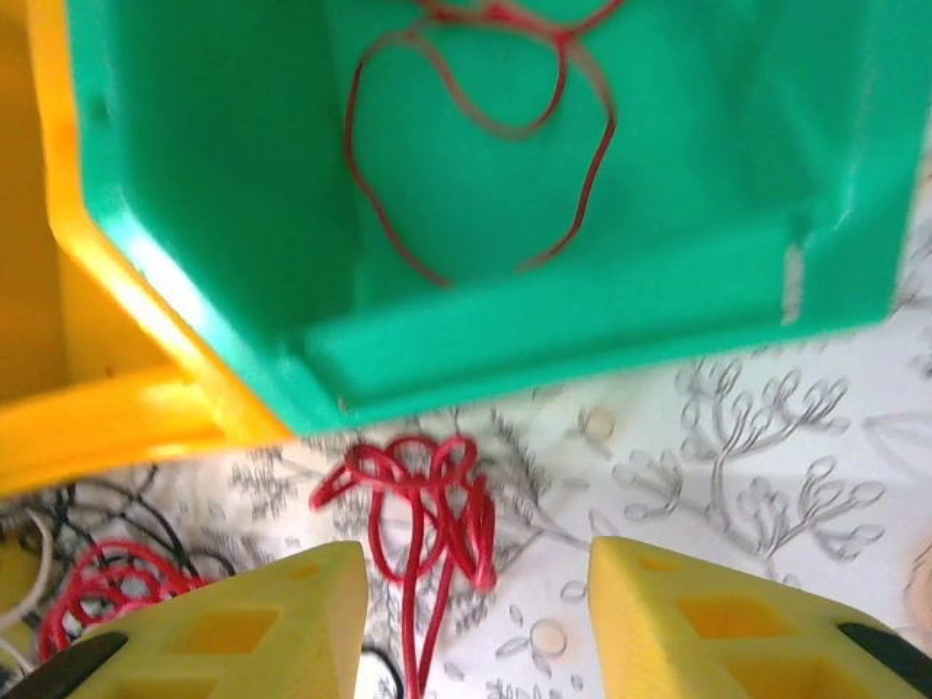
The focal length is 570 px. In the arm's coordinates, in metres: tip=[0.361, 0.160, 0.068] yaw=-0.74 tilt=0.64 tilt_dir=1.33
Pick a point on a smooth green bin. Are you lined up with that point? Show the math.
Smooth green bin: pixel (238, 109)
Spot straight below the gripper: (547, 512)
Offset right in the picture ≈ -0.050 m
Offset up in the picture ≈ 0.089 m
Picture right, in the arm's axes = (cos(yaw), sin(yaw)) = (cos(-0.74), sin(-0.74)) = (0.738, -0.674)
Picture up, in the arm's axes = (-sin(yaw), cos(yaw)) = (0.674, 0.738)
Move = offset right · picture right + offset up · picture up = -0.050 · (0.738, -0.674) + 0.089 · (0.674, 0.738) = (0.023, 0.099) m
Target = tip + move = (0.361, 0.160) + (0.023, 0.099) = (0.384, 0.259) m
Length of the move = √(0.023² + 0.099²) = 0.102 m
Lined up (within 0.02 m)? 0.102 ≥ 0.02, so no
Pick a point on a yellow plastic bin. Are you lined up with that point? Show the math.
Yellow plastic bin: pixel (105, 389)
Spot straight below the gripper: (547, 512)
Offset right in the picture ≈ -0.095 m
Offset up in the picture ≈ 0.033 m
Picture right, in the arm's axes = (cos(yaw), sin(yaw)) = (cos(-0.74), sin(-0.74)) = (0.738, -0.674)
Picture up, in the arm's axes = (-sin(yaw), cos(yaw)) = (0.674, 0.738)
Move = offset right · picture right + offset up · picture up = -0.095 · (0.738, -0.674) + 0.033 · (0.674, 0.738) = (-0.048, 0.088) m
Target = tip + move = (0.361, 0.160) + (-0.048, 0.088) = (0.313, 0.248) m
Length of the move = √((-0.048)² + 0.088²) = 0.100 m
Lined up (within 0.02 m)? 0.100 ≥ 0.02, so no
